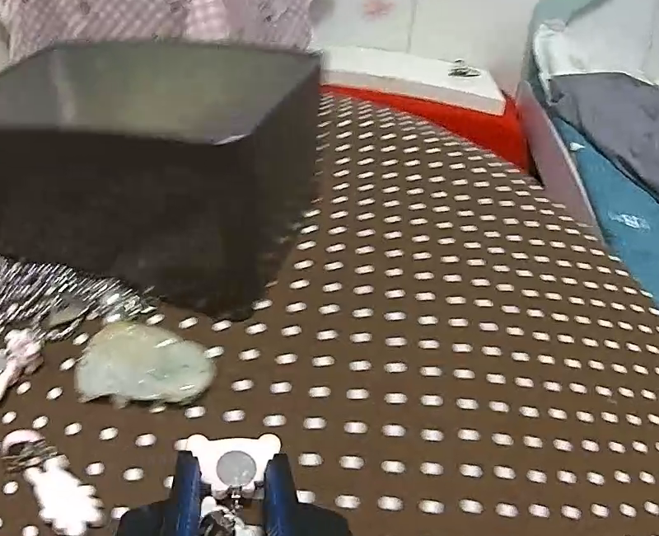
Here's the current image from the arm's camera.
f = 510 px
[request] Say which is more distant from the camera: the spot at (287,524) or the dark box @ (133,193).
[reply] The dark box @ (133,193)
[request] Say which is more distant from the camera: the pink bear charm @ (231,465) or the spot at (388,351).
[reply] The spot at (388,351)
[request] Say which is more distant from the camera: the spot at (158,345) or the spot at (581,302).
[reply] The spot at (581,302)
